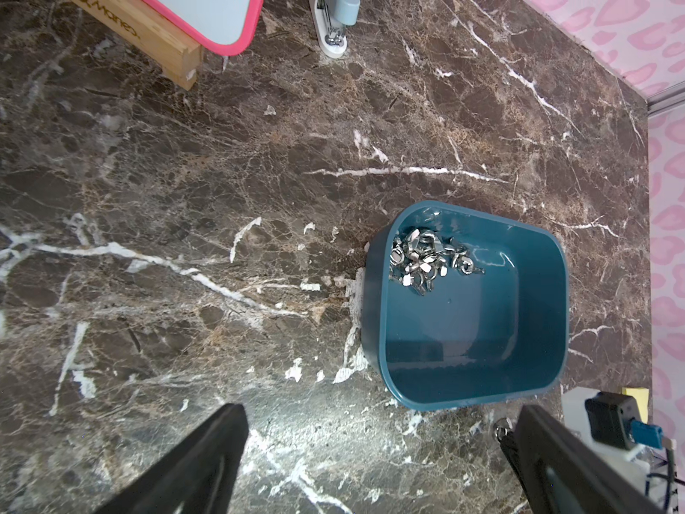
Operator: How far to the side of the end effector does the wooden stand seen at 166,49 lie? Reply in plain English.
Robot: The left/right gap between the gripper fingers and the wooden stand seen at 166,49 measures 13.0 centimeters left.
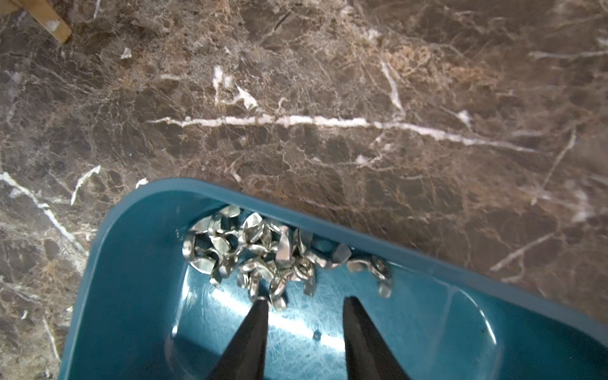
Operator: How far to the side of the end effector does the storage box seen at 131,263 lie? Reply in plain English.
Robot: The left/right gap between the gripper fingers and the storage box seen at 131,263 measures 9.5 centimeters left.
